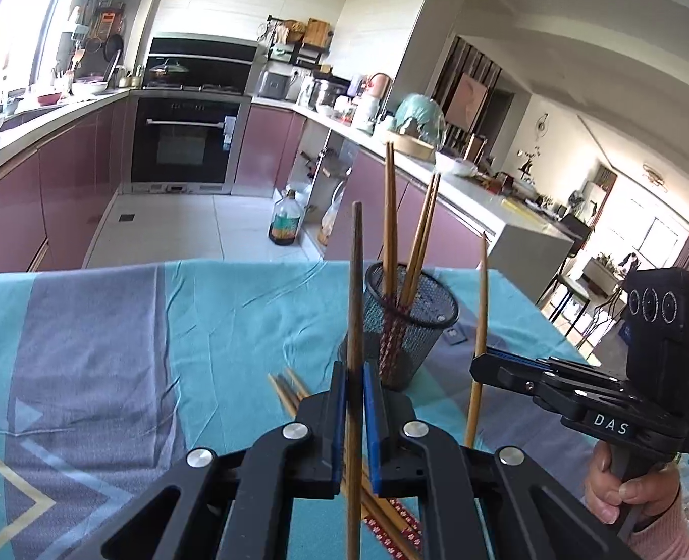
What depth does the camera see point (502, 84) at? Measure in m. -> 3.32 metres
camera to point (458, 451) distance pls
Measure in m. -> 0.07 metres
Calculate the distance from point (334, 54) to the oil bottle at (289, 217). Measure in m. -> 1.67 metres
